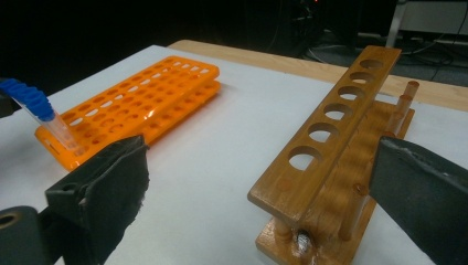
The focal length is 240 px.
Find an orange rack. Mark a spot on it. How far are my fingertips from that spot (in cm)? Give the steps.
Where the fingertips would meet: at (252, 146), depth ~ 11.2 cm
Orange rack: at (147, 103), depth ~ 32.4 cm
Ahead = object depth - fingertip depth = 32.4 - 11.2 = 21.2 cm
Right of the fingertips ~ -12.5 cm
Down from the fingertips ~ -4.5 cm
Straight-line distance = sqrt(ahead**2 + right**2 + down**2) = sqrt(21.2**2 + (-12.5)**2 + (-4.5)**2) = 25.0 cm
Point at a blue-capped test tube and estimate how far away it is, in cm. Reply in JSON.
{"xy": [31, 98], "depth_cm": 22.8}
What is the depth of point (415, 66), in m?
1.498
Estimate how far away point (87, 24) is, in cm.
103.1
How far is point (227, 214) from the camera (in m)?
0.235
